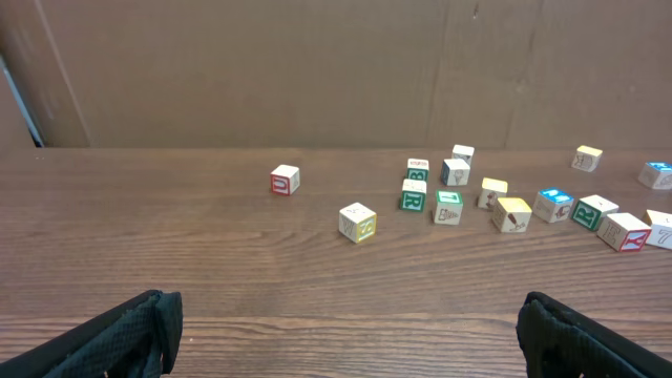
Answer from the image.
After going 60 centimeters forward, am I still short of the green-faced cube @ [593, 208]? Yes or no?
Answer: no
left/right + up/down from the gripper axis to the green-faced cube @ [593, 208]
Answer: right 30.5 centimeters and down 12.4 centimeters
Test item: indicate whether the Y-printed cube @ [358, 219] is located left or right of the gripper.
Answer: right
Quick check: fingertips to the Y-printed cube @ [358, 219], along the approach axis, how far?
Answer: approx. 25.3 centimeters
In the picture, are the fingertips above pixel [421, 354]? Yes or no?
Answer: yes
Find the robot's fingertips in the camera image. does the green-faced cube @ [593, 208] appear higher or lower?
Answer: higher
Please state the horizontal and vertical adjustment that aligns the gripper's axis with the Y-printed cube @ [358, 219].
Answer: right 2.3 centimeters and down 12.3 centimeters
